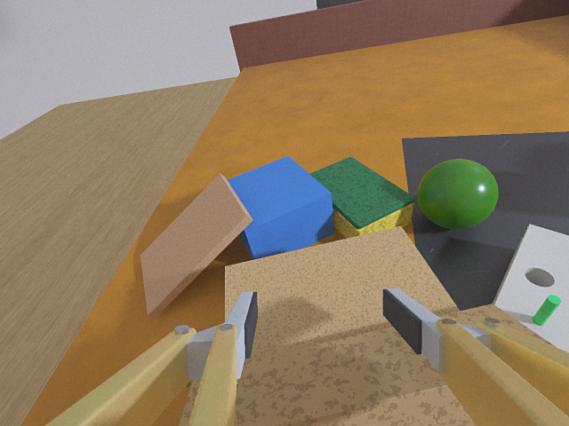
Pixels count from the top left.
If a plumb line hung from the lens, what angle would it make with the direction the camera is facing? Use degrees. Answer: ~50°
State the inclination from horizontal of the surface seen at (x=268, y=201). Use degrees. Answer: ~0°
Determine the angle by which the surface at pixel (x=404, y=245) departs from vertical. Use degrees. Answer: ~90°
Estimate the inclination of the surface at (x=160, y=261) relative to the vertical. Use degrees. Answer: ~62°
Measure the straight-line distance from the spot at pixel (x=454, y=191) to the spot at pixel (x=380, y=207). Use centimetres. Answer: ~6 cm
